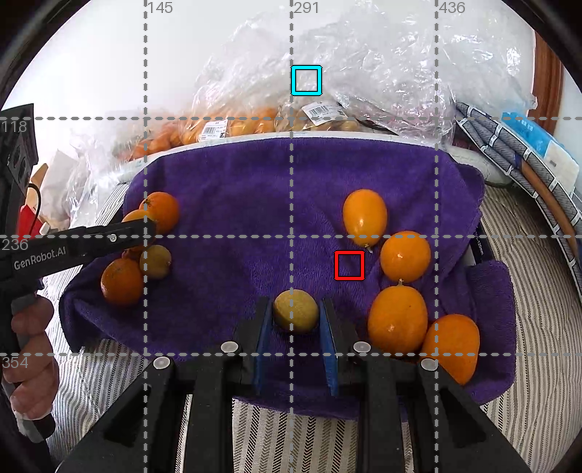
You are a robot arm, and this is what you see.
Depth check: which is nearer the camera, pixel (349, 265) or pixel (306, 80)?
pixel (349, 265)

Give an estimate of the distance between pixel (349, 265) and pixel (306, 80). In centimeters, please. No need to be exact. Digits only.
26

